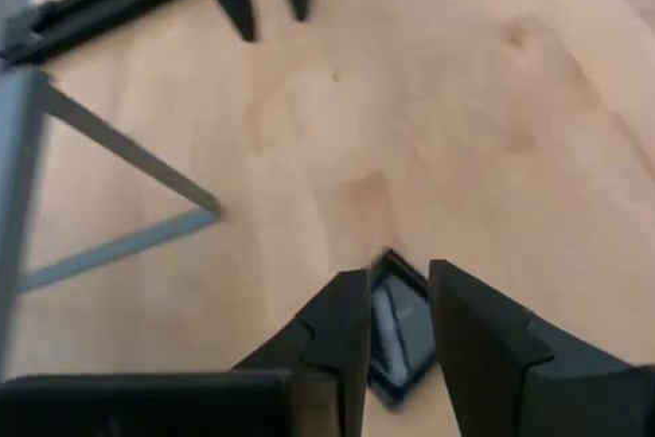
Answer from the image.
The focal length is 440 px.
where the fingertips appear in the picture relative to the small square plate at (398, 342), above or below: above
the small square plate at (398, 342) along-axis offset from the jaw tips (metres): 0.095
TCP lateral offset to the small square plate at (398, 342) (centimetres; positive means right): 1.4
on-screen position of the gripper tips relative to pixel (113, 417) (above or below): above
